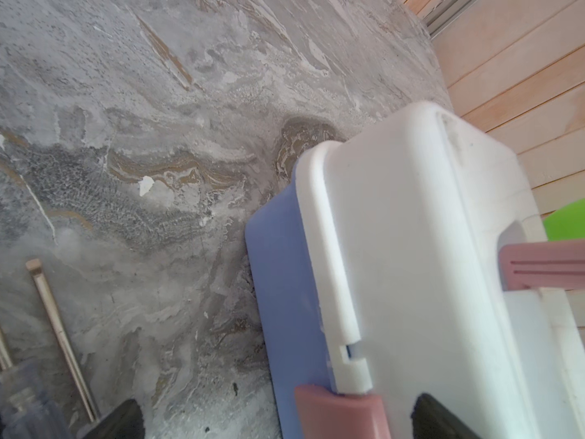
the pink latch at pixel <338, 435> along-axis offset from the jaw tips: 0.9 centimeters
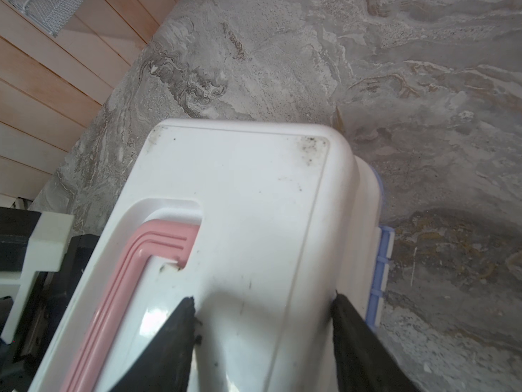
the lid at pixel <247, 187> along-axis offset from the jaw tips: 3.2 centimeters
